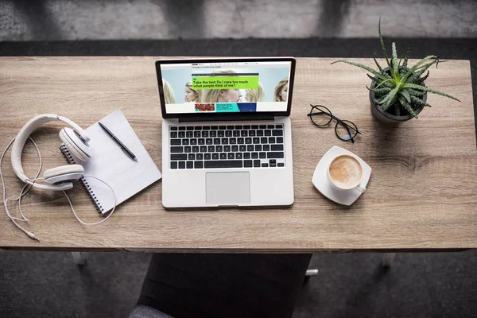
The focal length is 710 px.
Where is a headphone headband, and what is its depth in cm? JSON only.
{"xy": [25, 137], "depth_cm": 168.2}
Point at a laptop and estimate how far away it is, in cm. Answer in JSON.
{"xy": [226, 132], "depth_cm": 168.4}
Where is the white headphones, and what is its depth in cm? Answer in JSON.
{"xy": [69, 141], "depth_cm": 162.3}
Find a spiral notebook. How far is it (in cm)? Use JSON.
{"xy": [114, 163], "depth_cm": 168.4}
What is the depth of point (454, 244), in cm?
164.2
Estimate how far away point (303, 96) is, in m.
1.73
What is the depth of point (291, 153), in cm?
167.5
